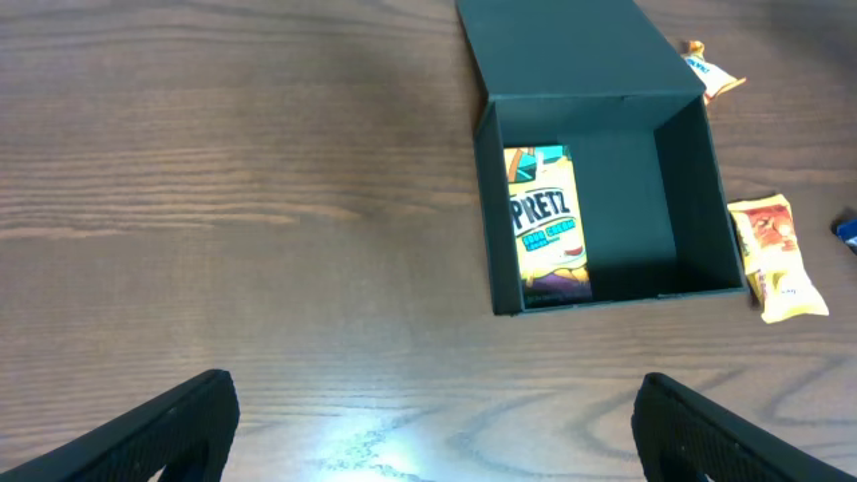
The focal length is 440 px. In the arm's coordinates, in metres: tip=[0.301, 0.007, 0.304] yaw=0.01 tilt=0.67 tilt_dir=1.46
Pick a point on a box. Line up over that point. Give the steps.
Box: pixel (593, 87)
Spot straight below the gripper: (396, 348)
Offset right in the image ≈ 0.165 m
Offset up in the image ≈ 0.227 m
Image right, in the arm's axes = (cos(yaw), sin(yaw)) = (cos(0.01), sin(0.01)) = (1.000, 0.010)
Image up, in the arm's axes = (-sin(yaw), cos(yaw)) = (-0.010, 1.000)
Move = offset right × image right + offset up × image up = 0.165 × (1.000, 0.010) + 0.227 × (-0.010, 1.000) = (0.163, 0.229) m
New position = tip + move = (0.301, 0.007) + (0.163, 0.229) = (0.464, 0.236) m
Length of the move = √(0.163² + 0.229²) = 0.281 m
Lined up already (within 0.02 m)? 0.281 ≥ 0.02, so no
